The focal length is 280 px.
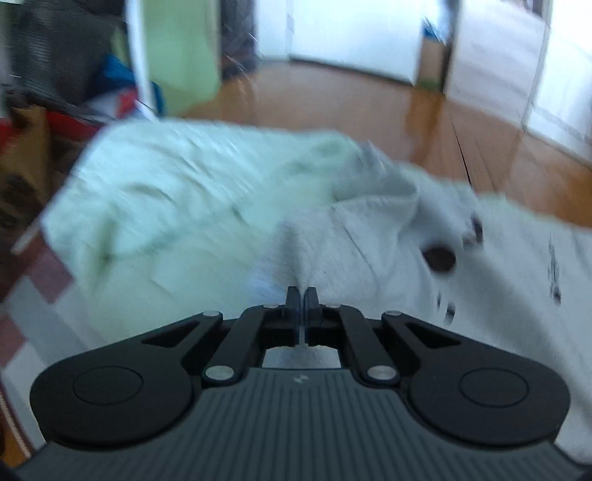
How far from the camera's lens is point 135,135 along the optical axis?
1.013 ft

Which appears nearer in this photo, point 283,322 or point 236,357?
point 236,357

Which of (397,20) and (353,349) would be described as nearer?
(353,349)

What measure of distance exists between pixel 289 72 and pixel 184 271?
1.18 m

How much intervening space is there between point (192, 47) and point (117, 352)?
2.945ft

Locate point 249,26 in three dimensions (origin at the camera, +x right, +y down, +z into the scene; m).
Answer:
(-0.350, -1.475, 1.517)

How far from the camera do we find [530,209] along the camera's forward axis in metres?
0.48

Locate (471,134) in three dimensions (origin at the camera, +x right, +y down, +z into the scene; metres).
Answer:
(0.589, -0.348, 0.763)

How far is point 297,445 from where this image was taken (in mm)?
40

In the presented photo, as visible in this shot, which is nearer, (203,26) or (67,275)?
(67,275)

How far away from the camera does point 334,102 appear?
813 millimetres

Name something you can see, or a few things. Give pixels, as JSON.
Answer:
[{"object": "grey sweatshirt", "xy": [370, 237]}]

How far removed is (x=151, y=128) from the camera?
0.33m

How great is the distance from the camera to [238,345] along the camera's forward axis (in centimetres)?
7.4

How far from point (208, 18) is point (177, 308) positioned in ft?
3.04

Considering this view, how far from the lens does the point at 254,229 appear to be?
310 millimetres

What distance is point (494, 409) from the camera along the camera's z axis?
41 millimetres

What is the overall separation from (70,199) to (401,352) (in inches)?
15.06
